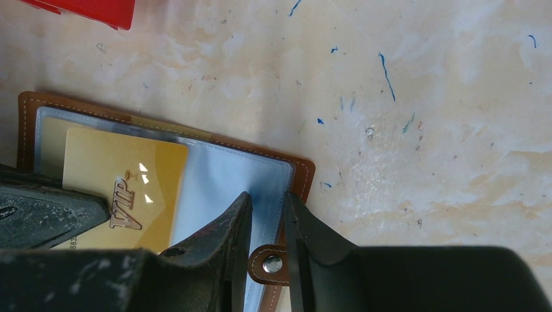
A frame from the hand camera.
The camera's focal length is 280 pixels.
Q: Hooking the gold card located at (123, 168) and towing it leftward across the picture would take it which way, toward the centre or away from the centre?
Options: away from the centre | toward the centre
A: away from the centre
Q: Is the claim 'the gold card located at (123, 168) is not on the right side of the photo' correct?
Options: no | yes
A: yes
